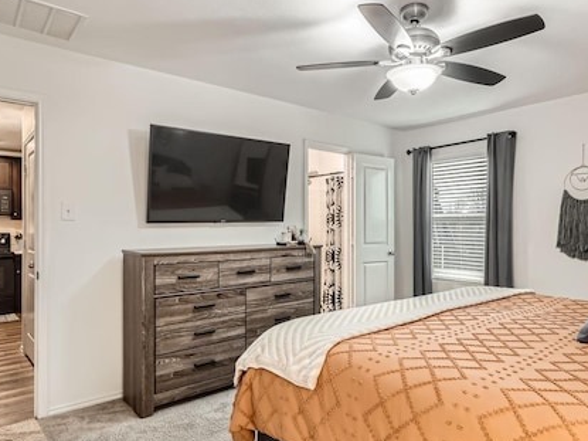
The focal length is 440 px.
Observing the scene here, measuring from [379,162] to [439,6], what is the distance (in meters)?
2.75

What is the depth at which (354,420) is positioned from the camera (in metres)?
1.53

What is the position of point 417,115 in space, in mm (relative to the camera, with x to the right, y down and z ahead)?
(1313, -1109, 4650)

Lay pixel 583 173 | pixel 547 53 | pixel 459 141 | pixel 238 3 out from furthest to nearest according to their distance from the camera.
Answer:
pixel 459 141 → pixel 583 173 → pixel 547 53 → pixel 238 3

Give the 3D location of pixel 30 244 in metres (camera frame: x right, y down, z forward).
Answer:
(-2.30, 0.21, 4.02)

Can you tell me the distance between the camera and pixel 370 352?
1.69m

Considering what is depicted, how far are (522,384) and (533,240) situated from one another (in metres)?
3.26

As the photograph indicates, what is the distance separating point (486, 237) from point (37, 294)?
12.9ft

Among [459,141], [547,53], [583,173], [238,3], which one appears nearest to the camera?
[238,3]

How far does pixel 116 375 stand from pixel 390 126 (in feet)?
12.7

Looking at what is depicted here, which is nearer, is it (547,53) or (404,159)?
(547,53)

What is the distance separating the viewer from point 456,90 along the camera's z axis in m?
3.73

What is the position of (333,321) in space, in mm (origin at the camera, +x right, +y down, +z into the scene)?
(205, 511, 2235)

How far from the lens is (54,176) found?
310cm

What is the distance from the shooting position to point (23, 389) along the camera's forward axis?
3.53m

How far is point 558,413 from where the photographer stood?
1128 millimetres

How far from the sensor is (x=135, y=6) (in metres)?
2.47

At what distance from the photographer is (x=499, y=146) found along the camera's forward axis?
4.31 meters

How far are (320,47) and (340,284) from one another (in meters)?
3.12

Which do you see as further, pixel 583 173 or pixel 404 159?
pixel 404 159

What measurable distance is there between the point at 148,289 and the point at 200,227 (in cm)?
91

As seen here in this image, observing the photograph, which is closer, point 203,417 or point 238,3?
point 238,3

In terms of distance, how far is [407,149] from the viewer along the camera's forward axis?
5.29 meters
